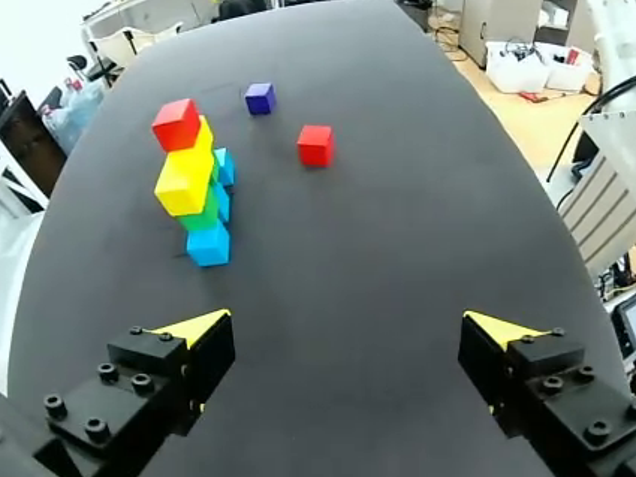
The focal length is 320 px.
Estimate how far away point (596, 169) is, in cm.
47.0
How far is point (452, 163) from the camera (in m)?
0.332
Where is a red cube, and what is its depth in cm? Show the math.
Position in the image: (316, 142)
Edges: (315, 126), (315, 166)
Size in the image = 166 - 126 = 40 px
Physical size ≈ 4.3 cm
Depth = focal length * physical size / size in the image = 320 * 4.3 / 40 = 34.4 cm
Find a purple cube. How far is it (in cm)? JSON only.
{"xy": [259, 96], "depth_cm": 38.0}
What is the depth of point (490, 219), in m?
0.285
